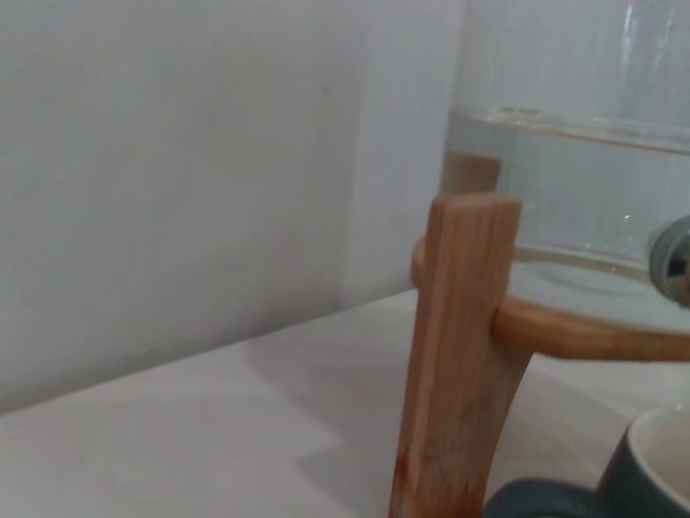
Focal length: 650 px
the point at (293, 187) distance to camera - 429 millimeters
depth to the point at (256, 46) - 371 millimeters
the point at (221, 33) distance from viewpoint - 353 millimeters
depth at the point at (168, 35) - 331 millimeters
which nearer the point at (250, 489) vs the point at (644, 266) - the point at (644, 266)
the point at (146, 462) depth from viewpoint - 297 millimeters
